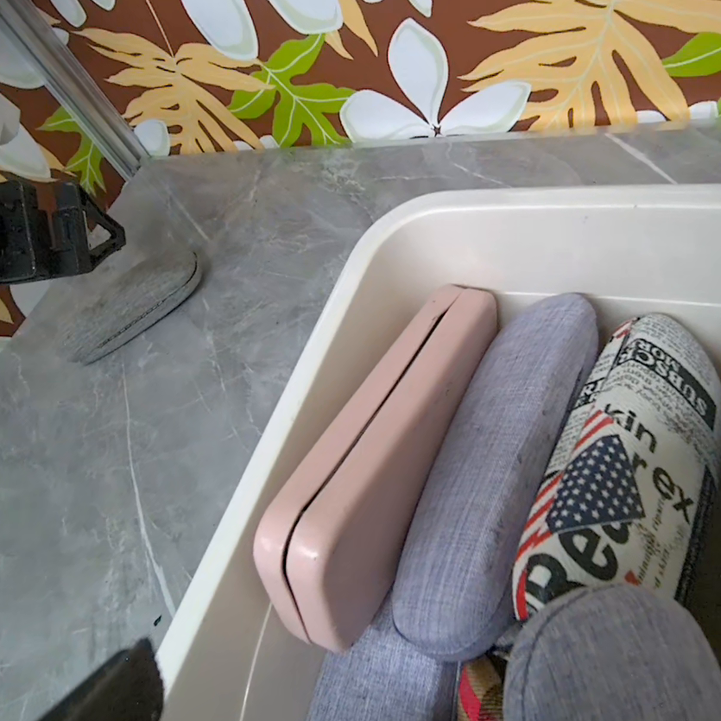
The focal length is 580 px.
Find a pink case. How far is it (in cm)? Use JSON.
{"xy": [333, 526], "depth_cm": 19.6}
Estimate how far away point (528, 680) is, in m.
0.142
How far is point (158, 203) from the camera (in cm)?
72.5
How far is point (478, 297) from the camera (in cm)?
28.5
